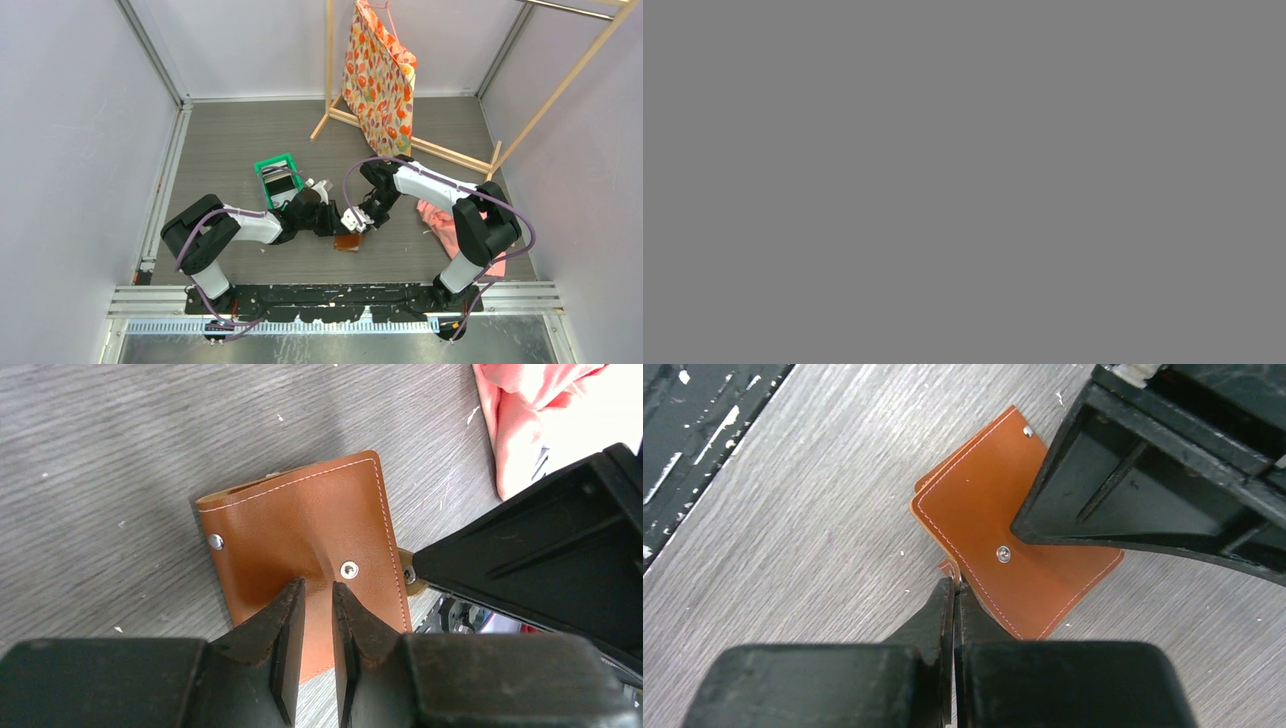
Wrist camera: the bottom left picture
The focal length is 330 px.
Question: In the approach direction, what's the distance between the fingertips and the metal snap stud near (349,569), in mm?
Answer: 9 millimetres.

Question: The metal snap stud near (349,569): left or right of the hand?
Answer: Right.

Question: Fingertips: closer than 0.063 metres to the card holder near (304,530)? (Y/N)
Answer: Y.

